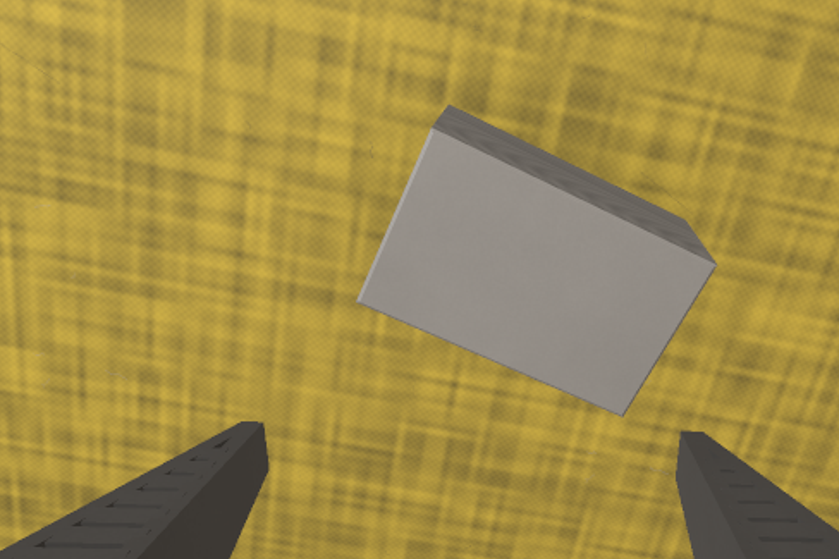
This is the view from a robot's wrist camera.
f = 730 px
lateral correction for the block at (x=535, y=264) - Right
end-effector offset to pixel (x=618, y=74) - 3.5 cm to the right / 6.6 cm up / 7.8 cm forward
the block at (x=535, y=264) vert. offset from the gripper axis, wrist cam - 2.6 cm up
finger-to-pixel (x=575, y=423) gap - 9.4 cm
required lateral move for pixel (x=649, y=442) - Right
axial distance tip to the block at (x=535, y=264) - 3.9 cm
